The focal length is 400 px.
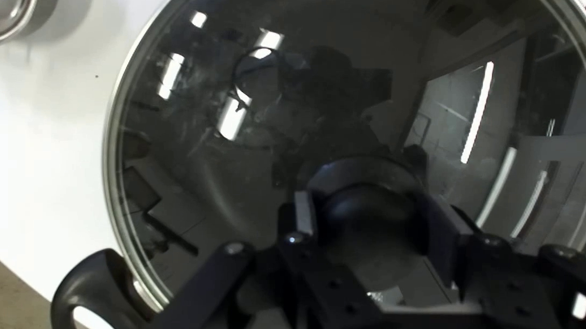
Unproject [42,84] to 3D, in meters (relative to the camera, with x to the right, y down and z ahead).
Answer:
(-0.187, -0.060, 0.297)

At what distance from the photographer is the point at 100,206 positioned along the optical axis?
0.33 meters

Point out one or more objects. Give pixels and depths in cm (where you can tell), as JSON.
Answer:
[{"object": "silver-rimmed clear lid", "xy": [325, 119]}, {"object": "looped handle", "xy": [93, 280], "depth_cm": 23.3}]

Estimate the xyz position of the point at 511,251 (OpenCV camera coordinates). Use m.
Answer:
(0.067, 0.027, 0.121)

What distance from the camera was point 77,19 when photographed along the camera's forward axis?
0.923ft

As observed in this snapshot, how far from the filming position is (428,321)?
9.2cm

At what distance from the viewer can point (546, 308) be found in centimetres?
8.9

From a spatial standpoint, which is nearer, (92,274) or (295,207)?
(295,207)

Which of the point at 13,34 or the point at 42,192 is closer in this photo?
the point at 13,34

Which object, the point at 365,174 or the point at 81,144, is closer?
the point at 365,174

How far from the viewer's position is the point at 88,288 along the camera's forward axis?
0.23 metres

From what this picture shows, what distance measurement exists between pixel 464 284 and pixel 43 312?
1.61 metres

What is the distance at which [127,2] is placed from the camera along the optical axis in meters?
0.28

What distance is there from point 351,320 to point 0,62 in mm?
327

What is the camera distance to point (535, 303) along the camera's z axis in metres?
0.09

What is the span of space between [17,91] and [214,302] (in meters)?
0.29

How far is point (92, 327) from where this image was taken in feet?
1.24

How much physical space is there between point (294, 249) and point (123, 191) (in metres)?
0.12
